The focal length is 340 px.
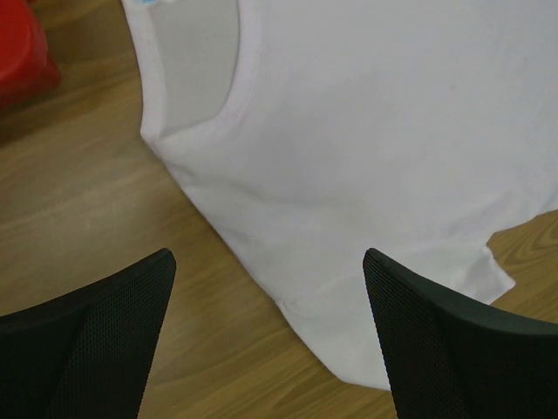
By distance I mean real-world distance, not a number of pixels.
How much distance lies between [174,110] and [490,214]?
256mm

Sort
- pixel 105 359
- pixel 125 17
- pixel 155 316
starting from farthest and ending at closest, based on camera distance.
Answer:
pixel 125 17 > pixel 155 316 > pixel 105 359

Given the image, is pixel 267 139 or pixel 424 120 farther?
pixel 424 120

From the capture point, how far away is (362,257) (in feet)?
0.849

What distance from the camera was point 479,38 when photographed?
0.259 metres

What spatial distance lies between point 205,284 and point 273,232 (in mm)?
59

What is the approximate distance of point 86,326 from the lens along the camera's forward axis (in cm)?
8.4

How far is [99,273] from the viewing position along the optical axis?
0.221 m

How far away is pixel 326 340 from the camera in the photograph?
263 millimetres

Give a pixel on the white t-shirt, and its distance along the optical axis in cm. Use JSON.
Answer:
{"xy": [366, 131], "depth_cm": 24.8}

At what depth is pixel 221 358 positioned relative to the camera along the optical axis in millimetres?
246

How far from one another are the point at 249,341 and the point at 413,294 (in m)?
0.181

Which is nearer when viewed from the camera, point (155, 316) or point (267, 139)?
point (155, 316)

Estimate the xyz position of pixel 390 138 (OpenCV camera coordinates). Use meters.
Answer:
(0.081, -0.056, 0.253)

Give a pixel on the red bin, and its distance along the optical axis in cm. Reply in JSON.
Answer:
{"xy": [22, 52], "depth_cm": 13.1}

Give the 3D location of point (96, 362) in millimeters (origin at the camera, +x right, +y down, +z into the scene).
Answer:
(-48, 39, 88)

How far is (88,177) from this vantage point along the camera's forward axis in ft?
0.699

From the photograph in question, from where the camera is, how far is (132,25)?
209 mm

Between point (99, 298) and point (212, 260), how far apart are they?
145mm
